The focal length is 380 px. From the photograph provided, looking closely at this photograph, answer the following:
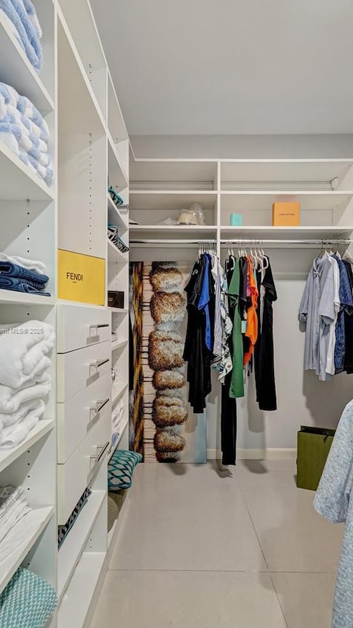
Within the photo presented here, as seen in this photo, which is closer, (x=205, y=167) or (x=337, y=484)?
(x=337, y=484)

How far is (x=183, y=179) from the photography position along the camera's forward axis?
3.19 m

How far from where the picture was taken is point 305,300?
3.01 m

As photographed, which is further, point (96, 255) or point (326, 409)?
point (326, 409)

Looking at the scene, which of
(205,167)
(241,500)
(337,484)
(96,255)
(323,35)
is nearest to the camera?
(337,484)

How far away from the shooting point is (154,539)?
6.56 ft

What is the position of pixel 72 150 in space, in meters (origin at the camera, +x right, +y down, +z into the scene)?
(-0.47, -0.73, 1.73)

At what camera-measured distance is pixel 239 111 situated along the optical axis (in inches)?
108

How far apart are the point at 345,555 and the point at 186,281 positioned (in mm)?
2432

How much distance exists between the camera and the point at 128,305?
264cm

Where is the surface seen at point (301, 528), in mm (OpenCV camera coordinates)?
(719, 1238, 2133)

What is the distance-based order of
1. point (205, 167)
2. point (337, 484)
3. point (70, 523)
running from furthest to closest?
point (205, 167)
point (70, 523)
point (337, 484)

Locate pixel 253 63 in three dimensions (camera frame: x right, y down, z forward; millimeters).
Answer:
(436, -1420, 2226)

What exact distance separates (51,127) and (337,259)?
234 cm

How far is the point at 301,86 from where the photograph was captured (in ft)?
8.05

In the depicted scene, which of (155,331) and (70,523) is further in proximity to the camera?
(155,331)

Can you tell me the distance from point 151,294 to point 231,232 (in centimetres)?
83

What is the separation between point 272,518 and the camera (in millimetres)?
2228

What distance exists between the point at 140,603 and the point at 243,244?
2.40m

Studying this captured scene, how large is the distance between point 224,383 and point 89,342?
152 centimetres

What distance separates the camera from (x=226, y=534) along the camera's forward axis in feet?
6.74

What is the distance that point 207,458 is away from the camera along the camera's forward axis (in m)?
3.15

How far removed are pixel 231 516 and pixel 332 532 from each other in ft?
1.86
